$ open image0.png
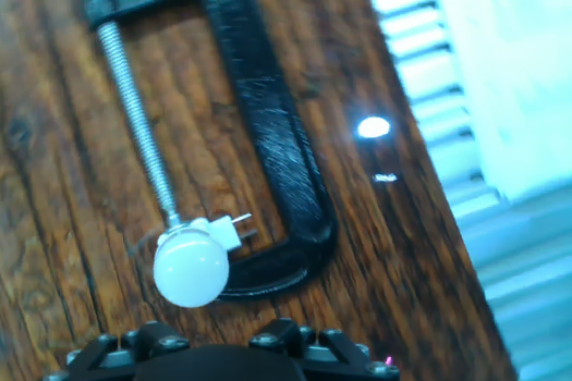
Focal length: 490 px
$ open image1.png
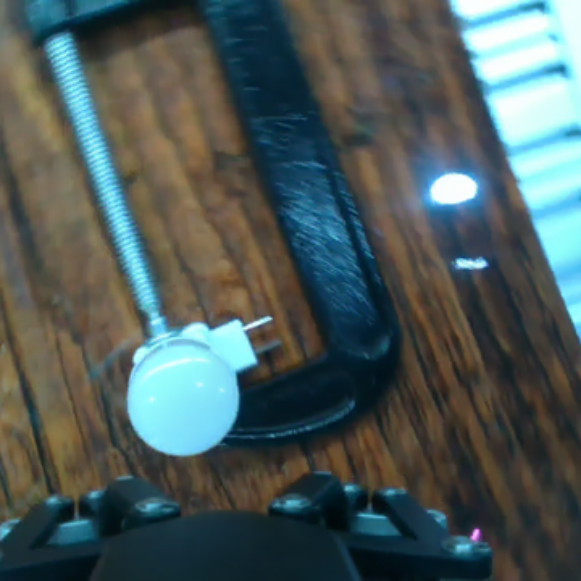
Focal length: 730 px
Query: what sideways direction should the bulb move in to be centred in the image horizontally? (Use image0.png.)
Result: right
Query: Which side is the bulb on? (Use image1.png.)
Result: left
